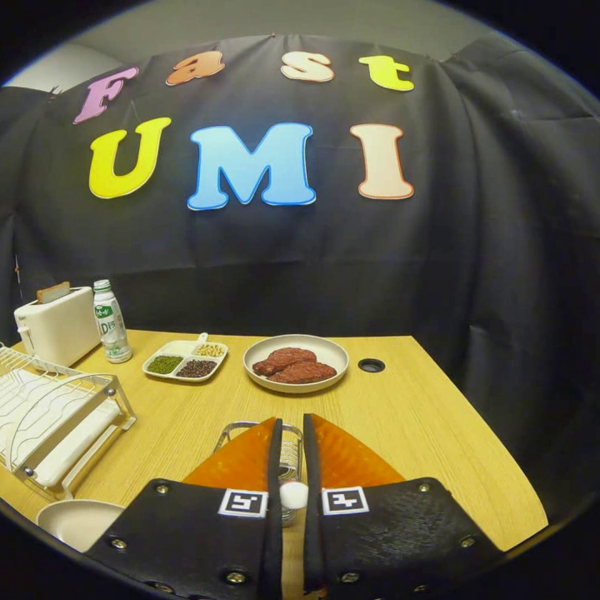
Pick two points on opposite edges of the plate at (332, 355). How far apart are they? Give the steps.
Physical span ≈ 20.3 cm
Opposite edges: (243, 364), (347, 364)
Apparent span = 347 - 243 = 104 px
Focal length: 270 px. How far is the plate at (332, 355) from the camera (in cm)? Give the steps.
Depth = focal length × physical span / apparent span = 270 × 20.3 / 104 = 52.7 cm
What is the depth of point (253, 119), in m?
0.605
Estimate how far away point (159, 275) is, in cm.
72.0
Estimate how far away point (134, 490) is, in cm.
20.3
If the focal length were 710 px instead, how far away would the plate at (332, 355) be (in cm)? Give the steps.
Depth = focal length × physical span / apparent span = 710 × 20.3 / 104 = 138.6 cm
